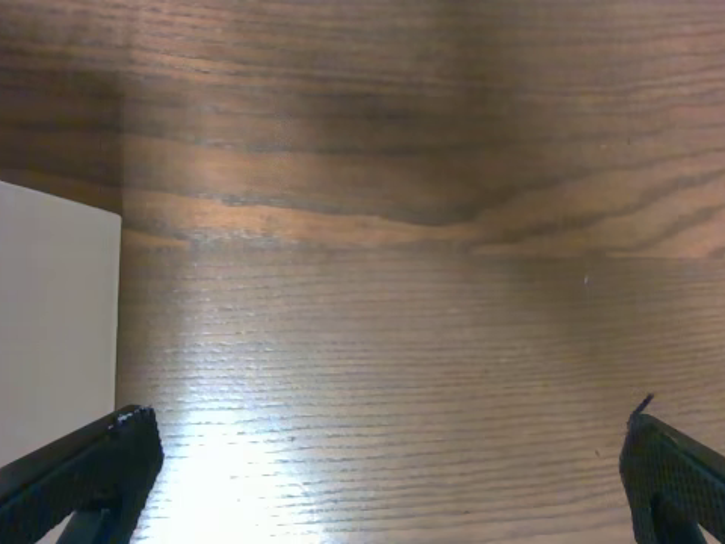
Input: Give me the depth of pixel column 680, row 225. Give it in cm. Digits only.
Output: 26.7
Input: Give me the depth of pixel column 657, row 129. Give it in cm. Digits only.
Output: 26.5
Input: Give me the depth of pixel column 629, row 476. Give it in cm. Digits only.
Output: 9.0
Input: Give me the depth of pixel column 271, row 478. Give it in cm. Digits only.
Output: 23.8
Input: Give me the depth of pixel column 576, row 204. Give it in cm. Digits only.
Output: 25.8
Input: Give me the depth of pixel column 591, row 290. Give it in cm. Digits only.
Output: 26.0
